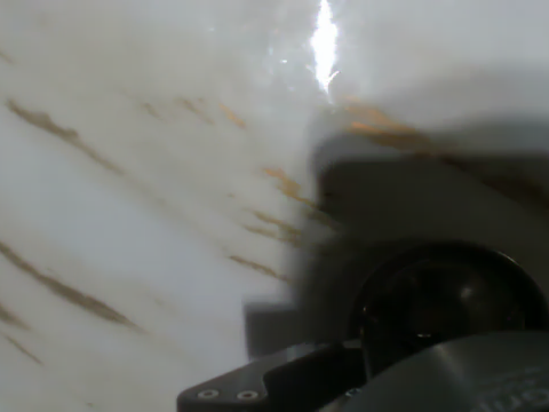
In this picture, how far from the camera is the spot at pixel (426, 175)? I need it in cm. 20.0 cm.
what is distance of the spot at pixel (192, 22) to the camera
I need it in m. 0.198 m.
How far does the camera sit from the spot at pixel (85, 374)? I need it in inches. 9.2 in.
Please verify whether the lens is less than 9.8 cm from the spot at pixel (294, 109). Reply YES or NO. NO.
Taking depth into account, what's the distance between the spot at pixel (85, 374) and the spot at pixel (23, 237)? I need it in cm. 6.6 cm.
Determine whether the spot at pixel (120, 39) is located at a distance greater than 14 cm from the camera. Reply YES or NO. YES.
